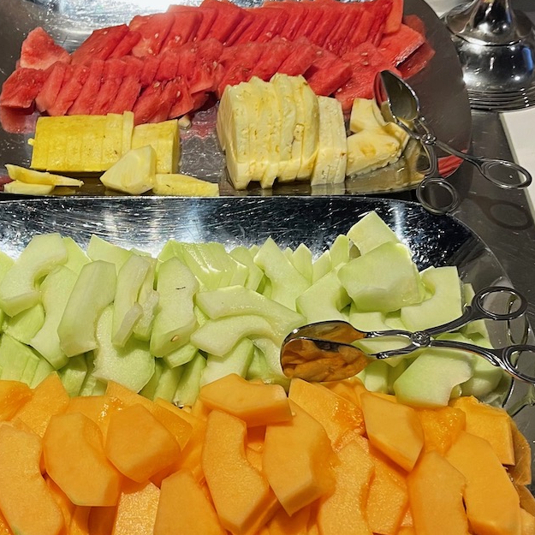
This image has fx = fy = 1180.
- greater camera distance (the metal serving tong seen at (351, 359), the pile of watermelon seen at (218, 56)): the pile of watermelon
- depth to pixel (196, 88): 94.7cm
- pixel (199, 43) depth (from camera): 97.7cm
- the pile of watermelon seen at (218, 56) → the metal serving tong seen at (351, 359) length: 36.8cm
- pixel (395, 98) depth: 89.5cm
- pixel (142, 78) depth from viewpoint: 95.3cm
